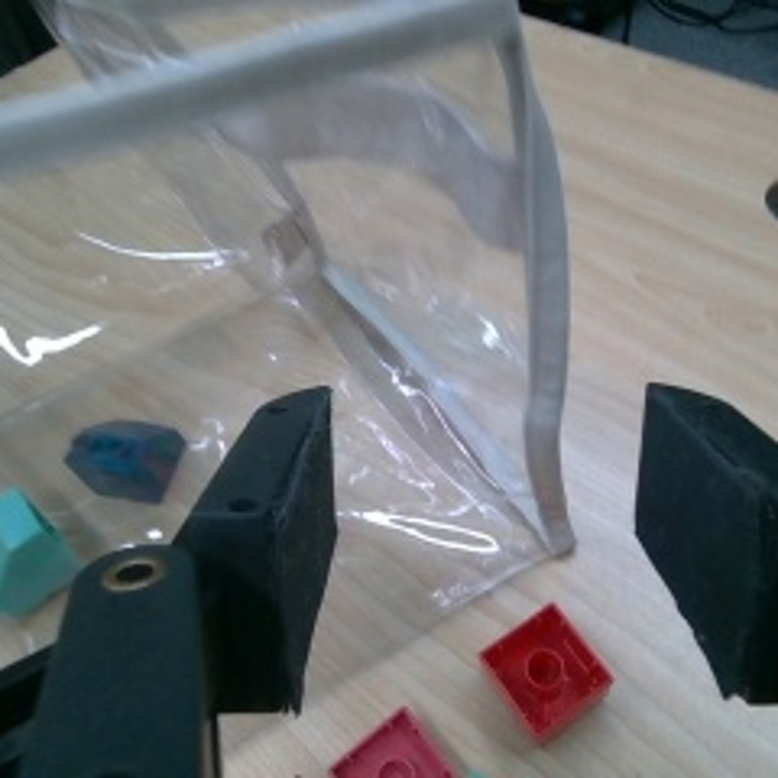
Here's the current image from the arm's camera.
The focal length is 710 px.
Estimate the red block at column 552, row 679's real width, not how big it looks in the image.
(A) 3.0cm (B) 4.5cm
(A)
Along the viewing direction, how far away is the red block at column 552, row 679?
(A) 22.9cm (B) 45.6cm
(A)
